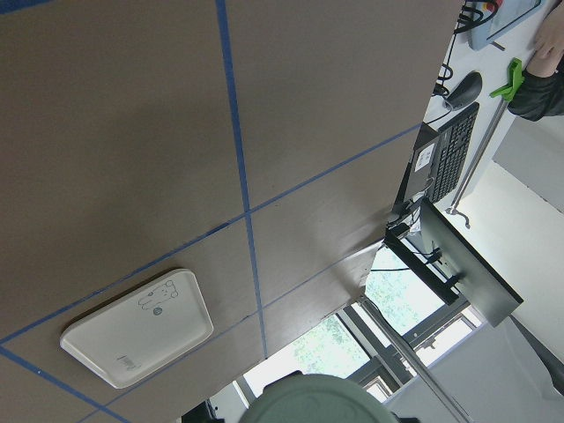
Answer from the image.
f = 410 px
[request] The point at (211, 91) vs the point at (214, 223): is the first one nearer the camera?
[a] No
[b] Yes
[reply] [b]
[request] How far away does the point at (258, 35) sit from the point where this was shot?
[a] 45 centimeters
[b] 30 centimeters
[reply] [a]
[request] distance from camera to the point at (145, 159)?
[a] 79 centimeters
[b] 29 centimeters
[c] 48 centimeters
[reply] [c]
[request] What's the range from the camera to the point at (209, 246)?
[a] 38 centimeters
[b] 68 centimeters
[reply] [b]
